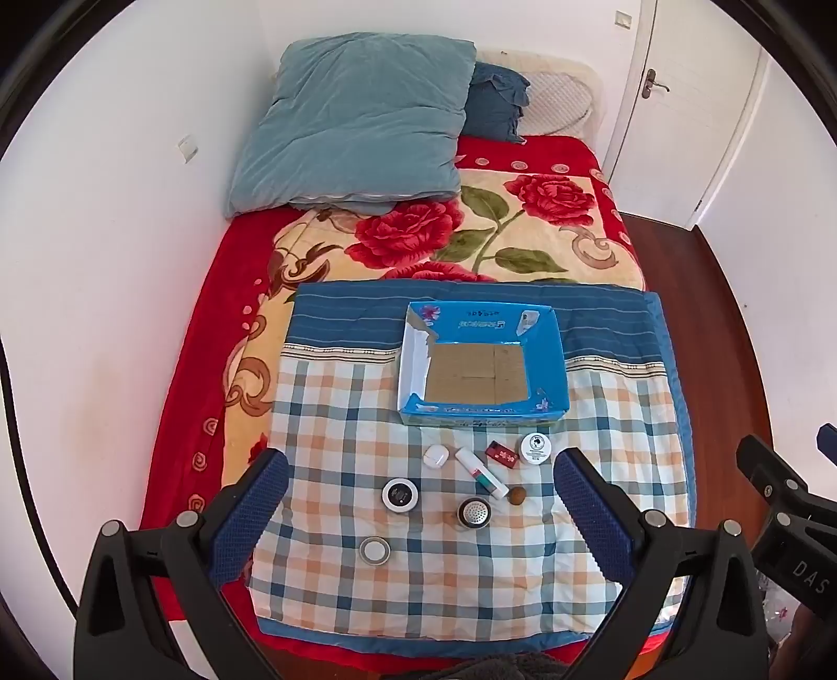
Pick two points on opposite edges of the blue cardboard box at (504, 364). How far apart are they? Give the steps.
Actual size ≈ 33.9 cm
Edges: (399, 364), (564, 364)
Size in the image = 564 - 399 = 165 px
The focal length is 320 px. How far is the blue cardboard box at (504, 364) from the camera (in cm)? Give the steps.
Distance = focal length · actual size / size in the image = 320 · 33.9 / 165 = 65.7 cm
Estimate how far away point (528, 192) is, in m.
1.010
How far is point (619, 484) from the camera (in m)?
0.524
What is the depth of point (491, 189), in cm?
103.1
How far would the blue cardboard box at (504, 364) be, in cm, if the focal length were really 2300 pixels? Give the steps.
Distance = focal length · actual size / size in the image = 2300 · 33.9 / 165 = 472.5 cm
